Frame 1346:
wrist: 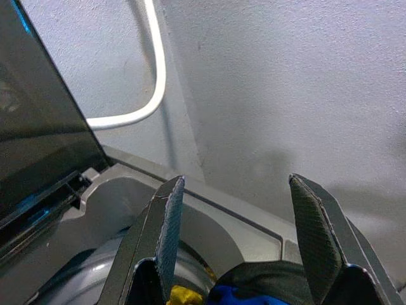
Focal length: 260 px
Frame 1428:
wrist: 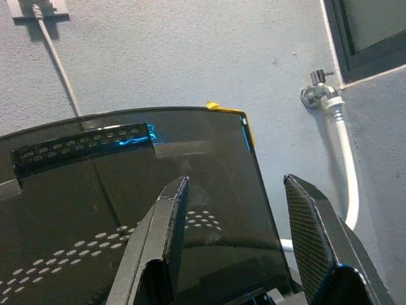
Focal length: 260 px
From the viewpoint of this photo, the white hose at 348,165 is 48.7 cm away.
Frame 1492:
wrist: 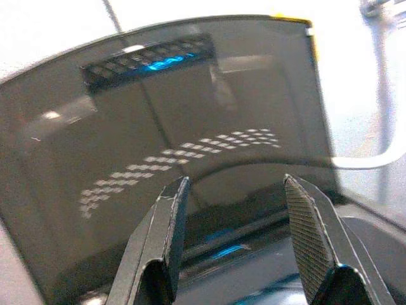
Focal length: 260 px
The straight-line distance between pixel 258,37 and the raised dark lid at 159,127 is 16.7 cm.
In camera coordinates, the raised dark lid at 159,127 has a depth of 31.1 cm.
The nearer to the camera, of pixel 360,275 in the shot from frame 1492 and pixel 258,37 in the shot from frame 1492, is pixel 360,275 in the shot from frame 1492.
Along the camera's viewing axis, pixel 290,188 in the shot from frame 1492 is 10.2 cm out.
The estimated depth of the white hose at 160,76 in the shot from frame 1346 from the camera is 47.6 cm.
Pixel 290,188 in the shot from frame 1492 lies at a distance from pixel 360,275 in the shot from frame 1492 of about 4.3 cm.
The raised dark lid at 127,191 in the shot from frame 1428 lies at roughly 31.8 cm from the camera.
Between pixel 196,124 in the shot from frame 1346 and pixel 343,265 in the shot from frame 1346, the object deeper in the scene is pixel 196,124 in the shot from frame 1346.
